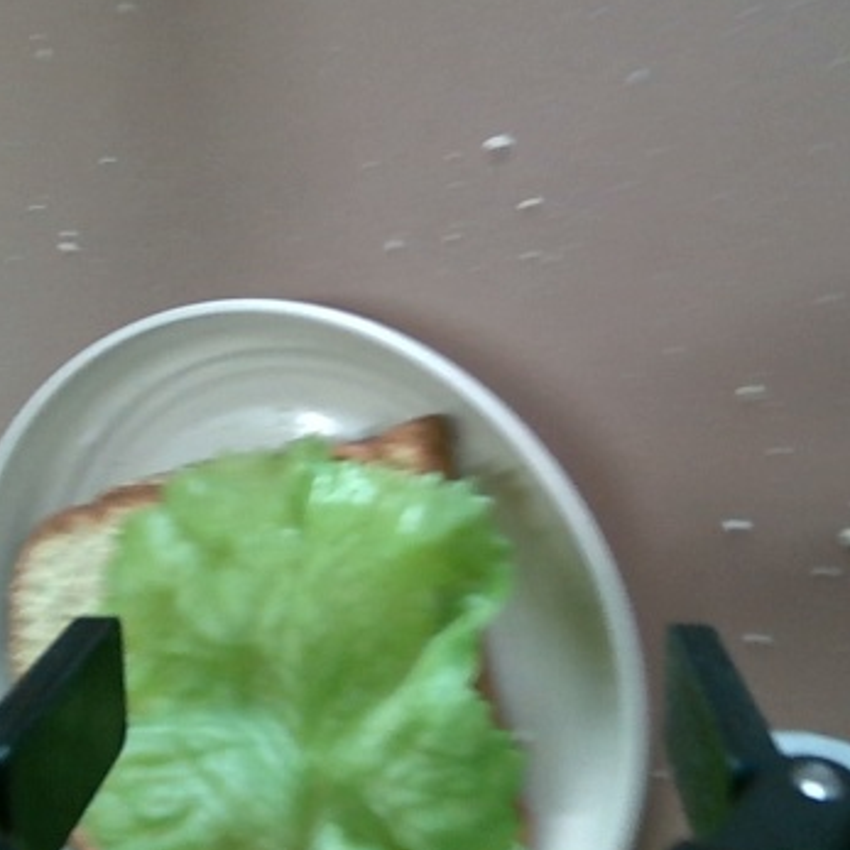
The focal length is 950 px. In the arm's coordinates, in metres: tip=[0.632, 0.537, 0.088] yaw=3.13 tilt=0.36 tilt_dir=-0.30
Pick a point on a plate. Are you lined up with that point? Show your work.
Plate: pixel (197, 383)
Spot straight below the gripper: (529, 533)
Error right in the image ~ -0.093 m
Error up in the image ~ 0.037 m
Image right, in the arm's axes = (cos(yaw), sin(yaw)) = (cos(3.13), sin(3.13)) = (-1.000, 0.012)
Image up, in the arm's axes = (-sin(yaw), cos(yaw)) = (-0.012, -1.000)
Move = error right * image right + error up * image up = -0.093 * (-1.000, 0.012) + 0.037 * (-0.012, -1.000) = (0.093, -0.038) m
New position = tip + move = (0.632, 0.537) + (0.093, -0.038) = (0.725, 0.499) m
Distance to move = sqrt(0.093**2 + (-0.038)**2) = 0.100 m
Lined up (within 0.02 m)? 0.100 >= 0.02, so no
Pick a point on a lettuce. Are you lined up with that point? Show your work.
Lettuce: pixel (304, 598)
Spot straight below the gripper: (529, 533)
Error right in the image ~ -0.046 m
Error up in the image ~ -0.010 m
Image right, in the arm's axes = (cos(yaw), sin(yaw)) = (cos(3.13), sin(3.13)) = (-1.000, 0.012)
Image up, in the arm's axes = (-sin(yaw), cos(yaw)) = (-0.012, -1.000)
Move = error right * image right + error up * image up = -0.046 * (-1.000, 0.012) + (-0.010) * (-0.012, -1.000) = (0.046, 0.009) m
New position = tip + move = (0.632, 0.537) + (0.046, 0.009) = (0.678, 0.546) m
Distance to move = sqrt(0.046**2 + 0.009**2) = 0.047 m
Lined up (within 0.02 m)? 0.047 >= 0.02, so no
